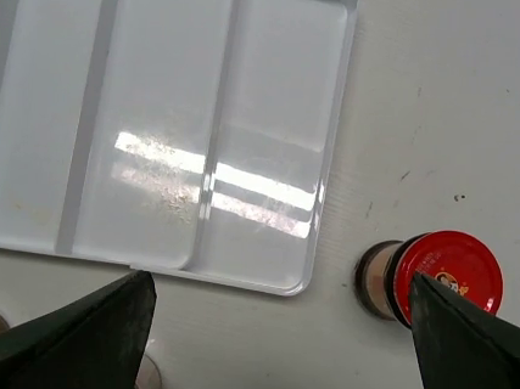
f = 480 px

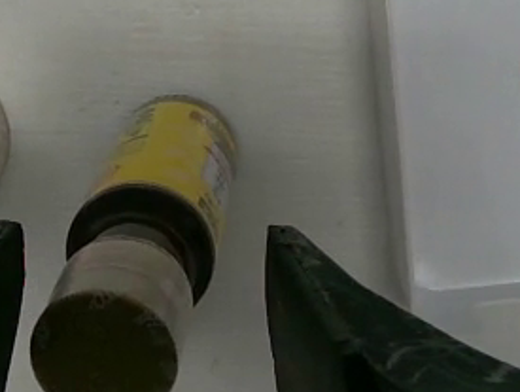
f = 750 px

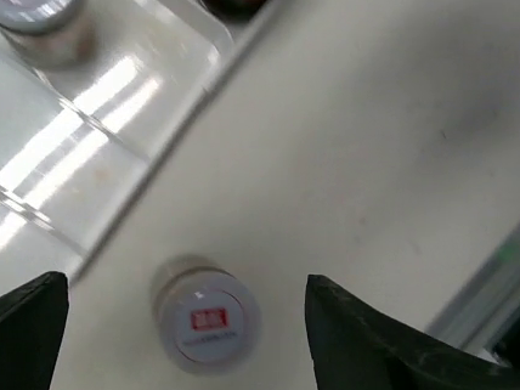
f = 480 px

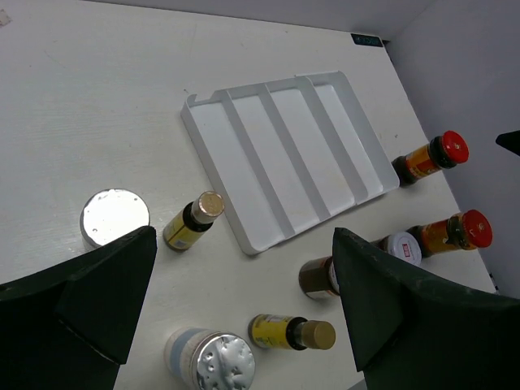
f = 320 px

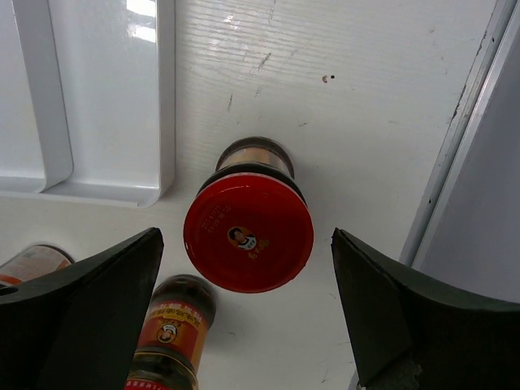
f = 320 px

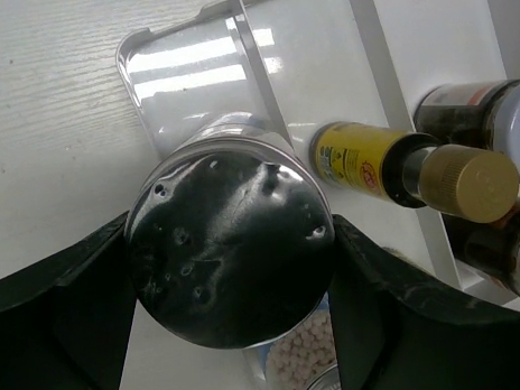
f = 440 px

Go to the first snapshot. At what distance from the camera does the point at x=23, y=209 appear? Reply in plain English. Around 40.2 cm.
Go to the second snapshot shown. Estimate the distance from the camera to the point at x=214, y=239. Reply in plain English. I'd estimate 18.4 cm.
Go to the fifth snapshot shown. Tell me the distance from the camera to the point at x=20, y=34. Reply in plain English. Approximately 21.9 cm.
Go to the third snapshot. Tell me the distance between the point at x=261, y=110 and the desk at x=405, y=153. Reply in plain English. It comes to 12.6 cm.
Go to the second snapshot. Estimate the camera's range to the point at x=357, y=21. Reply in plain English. 26.5 cm or so.
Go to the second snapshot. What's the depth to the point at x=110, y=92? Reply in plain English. Depth: 27.1 cm.
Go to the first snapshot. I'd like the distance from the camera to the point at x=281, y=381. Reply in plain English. Close to 38.8 cm.
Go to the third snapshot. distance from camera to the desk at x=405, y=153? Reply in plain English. Estimated at 41.2 cm.
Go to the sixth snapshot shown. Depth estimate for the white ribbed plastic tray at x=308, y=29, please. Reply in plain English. Roughly 29.2 cm from the viewpoint.
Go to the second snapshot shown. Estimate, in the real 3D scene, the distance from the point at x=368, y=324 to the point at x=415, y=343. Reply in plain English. That's roughly 0.7 cm.
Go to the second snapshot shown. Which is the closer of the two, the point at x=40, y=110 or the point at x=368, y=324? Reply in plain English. The closer one is the point at x=368, y=324.
